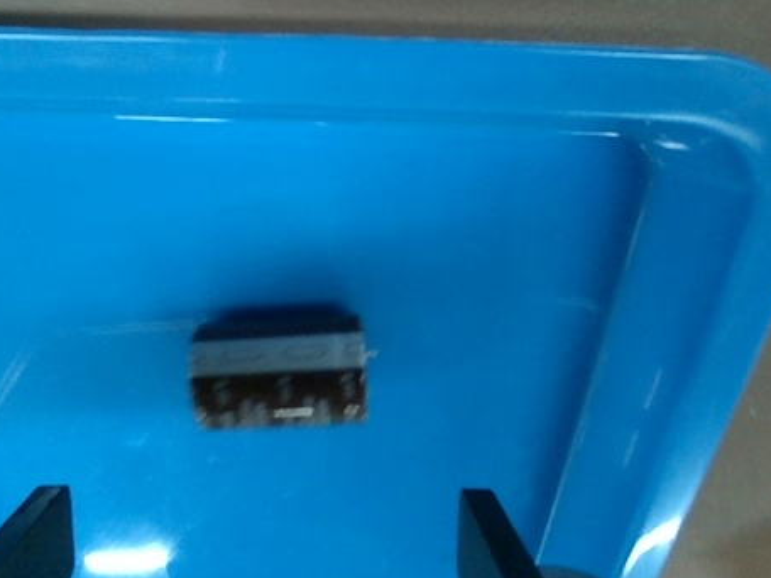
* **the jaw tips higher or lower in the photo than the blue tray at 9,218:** lower
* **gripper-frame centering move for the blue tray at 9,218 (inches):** 2.8 left, 3.0 up
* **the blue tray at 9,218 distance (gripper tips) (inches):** 4.2
